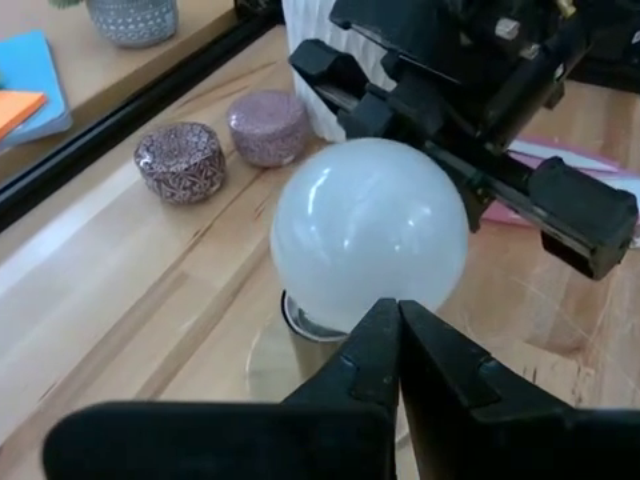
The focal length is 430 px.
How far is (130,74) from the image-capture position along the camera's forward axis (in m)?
0.472

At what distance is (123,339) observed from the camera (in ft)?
0.868

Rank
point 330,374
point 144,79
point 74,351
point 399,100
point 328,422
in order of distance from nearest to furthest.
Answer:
point 328,422 < point 330,374 < point 399,100 < point 74,351 < point 144,79

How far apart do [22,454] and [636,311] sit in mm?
347

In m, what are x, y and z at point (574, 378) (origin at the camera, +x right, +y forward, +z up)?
(0.137, 0.222, -0.074)

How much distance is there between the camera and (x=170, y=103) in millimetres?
437

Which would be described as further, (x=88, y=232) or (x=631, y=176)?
(x=88, y=232)

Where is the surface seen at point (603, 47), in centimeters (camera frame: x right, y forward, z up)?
(26.7, 39.0, 18.2)

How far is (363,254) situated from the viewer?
0.408 feet

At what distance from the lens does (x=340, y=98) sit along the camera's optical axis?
237mm

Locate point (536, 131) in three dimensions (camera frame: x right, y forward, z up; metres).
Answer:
(0.188, 0.364, 0.094)

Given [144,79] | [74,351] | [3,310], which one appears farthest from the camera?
[144,79]

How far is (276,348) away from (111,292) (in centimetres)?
12.1

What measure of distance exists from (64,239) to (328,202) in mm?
272

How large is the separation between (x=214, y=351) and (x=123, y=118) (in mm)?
257

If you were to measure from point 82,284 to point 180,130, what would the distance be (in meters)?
0.132

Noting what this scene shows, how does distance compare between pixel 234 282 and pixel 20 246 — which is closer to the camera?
pixel 234 282

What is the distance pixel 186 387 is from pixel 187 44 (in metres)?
0.427

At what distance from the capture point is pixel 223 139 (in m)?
0.391

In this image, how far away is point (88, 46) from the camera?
525mm

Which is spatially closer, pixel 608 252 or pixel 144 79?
pixel 608 252

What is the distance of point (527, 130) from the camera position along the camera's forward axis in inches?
14.35

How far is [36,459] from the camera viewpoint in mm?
223
